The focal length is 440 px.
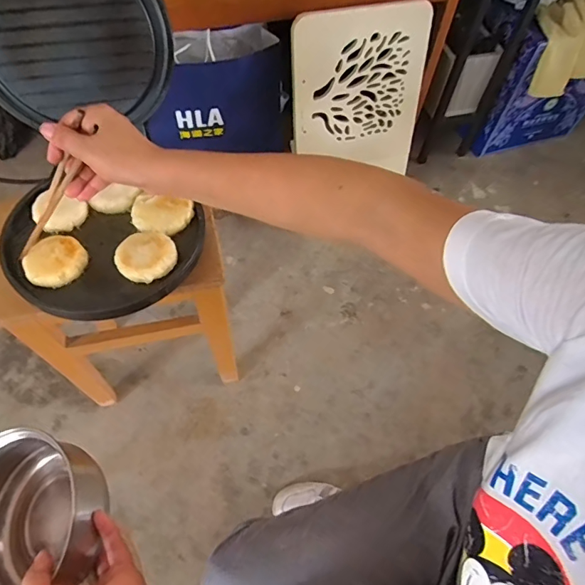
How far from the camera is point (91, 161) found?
0.398 meters

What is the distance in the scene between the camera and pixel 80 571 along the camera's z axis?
16.21 inches

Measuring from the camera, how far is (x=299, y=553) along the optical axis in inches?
18.06

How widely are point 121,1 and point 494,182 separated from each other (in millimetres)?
1218

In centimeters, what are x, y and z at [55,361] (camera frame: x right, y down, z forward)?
(-38.5, 11.3, 70.6)

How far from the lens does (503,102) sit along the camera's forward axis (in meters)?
1.269

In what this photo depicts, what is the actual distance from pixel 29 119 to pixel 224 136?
0.494 m

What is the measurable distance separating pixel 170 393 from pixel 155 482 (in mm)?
177

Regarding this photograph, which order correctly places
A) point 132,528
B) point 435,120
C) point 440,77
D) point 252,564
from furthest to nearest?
point 435,120
point 440,77
point 132,528
point 252,564

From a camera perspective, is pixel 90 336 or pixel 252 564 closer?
pixel 252 564

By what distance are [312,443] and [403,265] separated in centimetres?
62.5

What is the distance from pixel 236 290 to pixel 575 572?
90.6 centimetres

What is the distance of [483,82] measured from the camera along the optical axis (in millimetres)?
1183

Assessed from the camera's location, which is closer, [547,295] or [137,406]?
[547,295]

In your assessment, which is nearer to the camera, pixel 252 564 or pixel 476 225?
pixel 476 225

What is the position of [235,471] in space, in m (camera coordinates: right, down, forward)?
(-0.113, 0.353, 0.866)

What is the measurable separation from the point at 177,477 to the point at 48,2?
0.795m

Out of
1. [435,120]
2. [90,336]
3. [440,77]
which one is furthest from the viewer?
[435,120]

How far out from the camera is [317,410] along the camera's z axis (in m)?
0.940

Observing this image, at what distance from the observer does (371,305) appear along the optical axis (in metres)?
1.075

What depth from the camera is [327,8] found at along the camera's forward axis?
2.701ft

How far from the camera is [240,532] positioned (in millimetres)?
501

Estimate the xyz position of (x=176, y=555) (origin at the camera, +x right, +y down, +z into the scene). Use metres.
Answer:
(-0.210, 0.477, 0.795)
